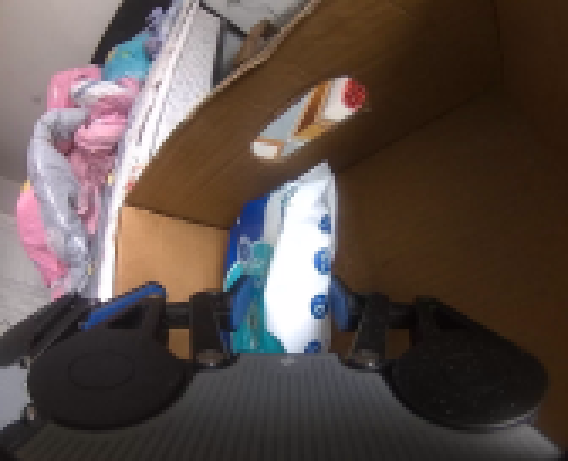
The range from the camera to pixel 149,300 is 80 millimeters.
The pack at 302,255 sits 123 millimeters from the camera.
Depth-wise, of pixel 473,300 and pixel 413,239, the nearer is pixel 473,300.
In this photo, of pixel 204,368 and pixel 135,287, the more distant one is pixel 135,287.
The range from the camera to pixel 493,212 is 111 millimeters.
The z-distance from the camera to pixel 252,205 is 180 millimeters.
